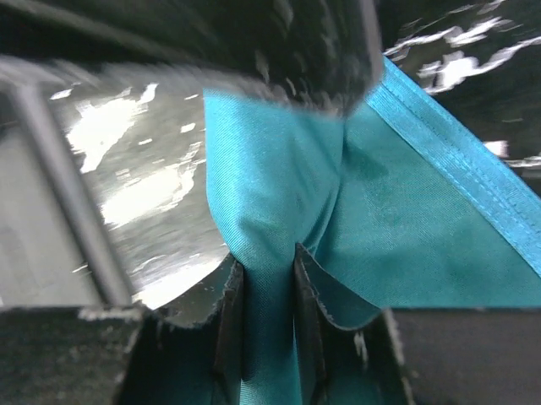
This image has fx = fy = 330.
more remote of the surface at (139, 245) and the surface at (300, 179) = the surface at (139, 245)
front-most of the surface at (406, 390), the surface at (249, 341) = the surface at (406, 390)
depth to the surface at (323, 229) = 13.6 cm
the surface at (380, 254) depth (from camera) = 13.5 cm
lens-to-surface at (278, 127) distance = 11.6 cm
